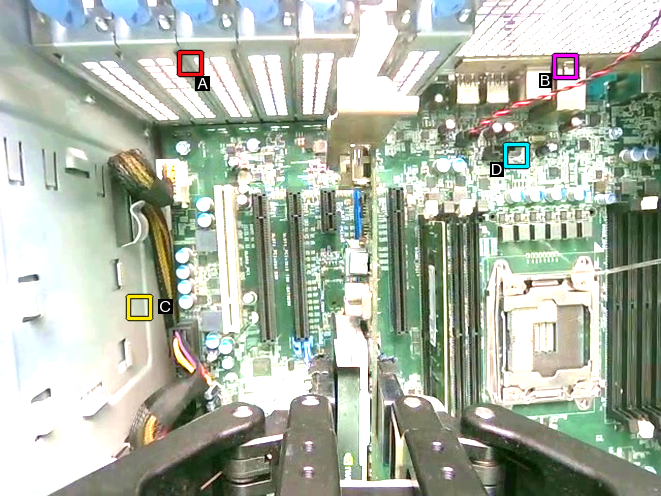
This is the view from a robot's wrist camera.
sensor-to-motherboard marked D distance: 253 millimeters
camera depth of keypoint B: 222 millimeters
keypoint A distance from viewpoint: 153 millimeters
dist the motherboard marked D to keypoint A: 197 millimeters
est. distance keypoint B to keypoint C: 264 millimeters
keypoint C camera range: 211 millimeters
